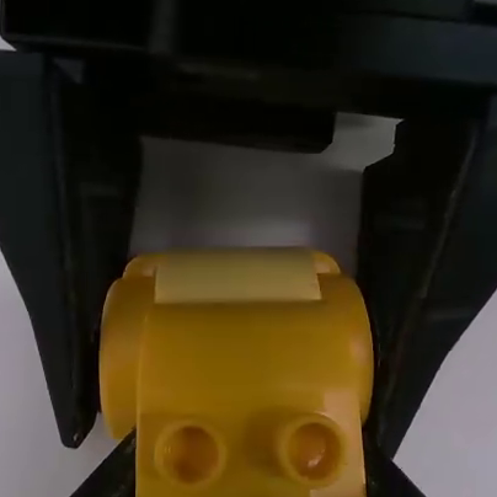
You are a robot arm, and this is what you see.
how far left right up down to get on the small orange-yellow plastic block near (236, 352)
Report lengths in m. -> left by 0.000, then up by 0.031
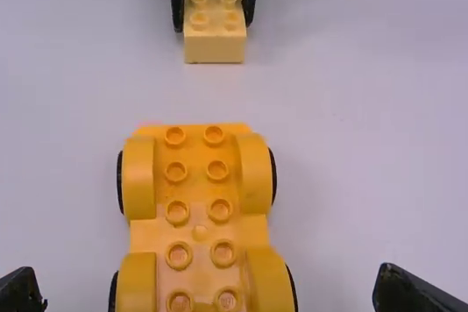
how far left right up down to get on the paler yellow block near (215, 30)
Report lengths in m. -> right by 0.004, then up by 0.055
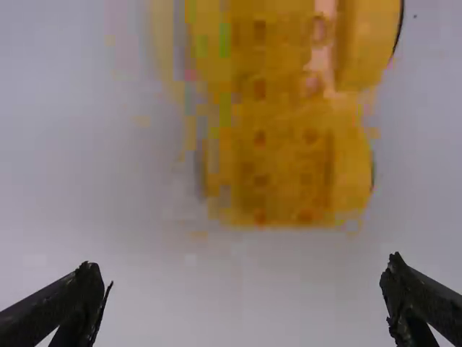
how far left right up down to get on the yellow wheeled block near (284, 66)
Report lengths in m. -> right by 0.013, then up by 0.065
